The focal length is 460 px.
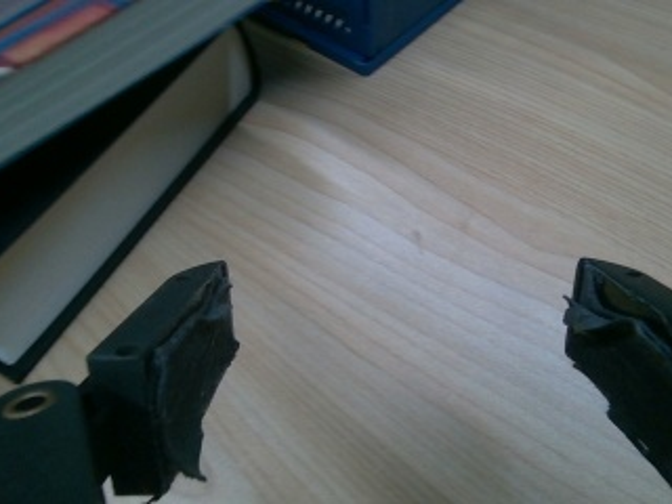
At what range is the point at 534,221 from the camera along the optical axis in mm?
162

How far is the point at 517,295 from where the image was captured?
0.488 feet

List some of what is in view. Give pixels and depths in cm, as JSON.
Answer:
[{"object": "stacked books", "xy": [43, 135], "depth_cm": 12.4}, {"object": "rack", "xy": [368, 26], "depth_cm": 19.7}]

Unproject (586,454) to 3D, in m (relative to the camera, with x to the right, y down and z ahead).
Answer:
(0.070, 0.057, 0.123)

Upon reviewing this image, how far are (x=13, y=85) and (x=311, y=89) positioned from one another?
0.397 feet

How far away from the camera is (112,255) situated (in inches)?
6.60

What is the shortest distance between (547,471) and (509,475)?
0.011m

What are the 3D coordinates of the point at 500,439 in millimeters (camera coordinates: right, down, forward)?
(47, 53, 127)

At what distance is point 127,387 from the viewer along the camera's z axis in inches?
2.52

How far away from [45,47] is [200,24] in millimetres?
43

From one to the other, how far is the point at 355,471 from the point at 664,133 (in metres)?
0.176

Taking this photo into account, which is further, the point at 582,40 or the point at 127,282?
the point at 582,40

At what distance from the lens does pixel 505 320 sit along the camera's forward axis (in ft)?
0.476

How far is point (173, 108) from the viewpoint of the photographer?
6.68 inches

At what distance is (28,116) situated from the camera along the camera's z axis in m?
0.119

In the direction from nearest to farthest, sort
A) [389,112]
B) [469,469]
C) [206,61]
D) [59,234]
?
[469,469]
[59,234]
[206,61]
[389,112]

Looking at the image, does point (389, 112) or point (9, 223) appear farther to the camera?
point (389, 112)

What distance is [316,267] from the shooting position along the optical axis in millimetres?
161
